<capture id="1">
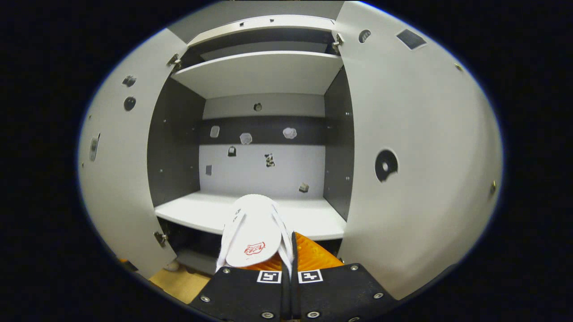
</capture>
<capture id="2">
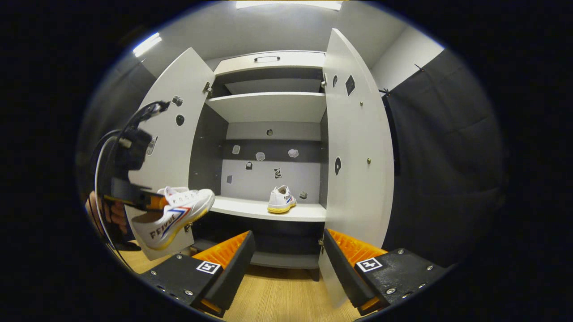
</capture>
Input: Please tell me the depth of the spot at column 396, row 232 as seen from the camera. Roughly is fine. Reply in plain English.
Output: It's about 60 centimeters away.
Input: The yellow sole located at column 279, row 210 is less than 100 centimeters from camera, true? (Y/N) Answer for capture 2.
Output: Y
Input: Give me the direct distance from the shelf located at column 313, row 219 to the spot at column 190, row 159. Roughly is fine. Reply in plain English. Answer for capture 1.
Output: About 48 centimeters apart.
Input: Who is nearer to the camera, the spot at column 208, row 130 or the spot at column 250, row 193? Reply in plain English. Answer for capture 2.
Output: The spot at column 208, row 130 is closest.
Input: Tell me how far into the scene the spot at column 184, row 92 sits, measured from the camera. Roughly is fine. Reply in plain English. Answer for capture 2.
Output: Approximately 32 centimeters.
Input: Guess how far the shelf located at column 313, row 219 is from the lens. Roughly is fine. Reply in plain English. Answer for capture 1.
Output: Roughly 33 centimeters.
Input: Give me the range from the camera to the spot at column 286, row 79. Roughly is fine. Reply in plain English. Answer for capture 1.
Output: Roughly 39 centimeters.
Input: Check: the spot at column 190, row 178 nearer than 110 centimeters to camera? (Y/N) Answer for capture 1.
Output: Y
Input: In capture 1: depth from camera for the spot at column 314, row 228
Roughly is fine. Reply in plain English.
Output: It's about 28 centimeters away.
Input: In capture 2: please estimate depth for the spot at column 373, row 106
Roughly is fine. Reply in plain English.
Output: I'd estimate 15 centimeters.
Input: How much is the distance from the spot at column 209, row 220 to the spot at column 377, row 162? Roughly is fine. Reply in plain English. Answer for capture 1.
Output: Just about 35 centimeters.
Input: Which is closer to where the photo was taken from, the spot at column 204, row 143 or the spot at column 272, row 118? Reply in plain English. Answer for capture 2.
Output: The spot at column 204, row 143, by the look of it.
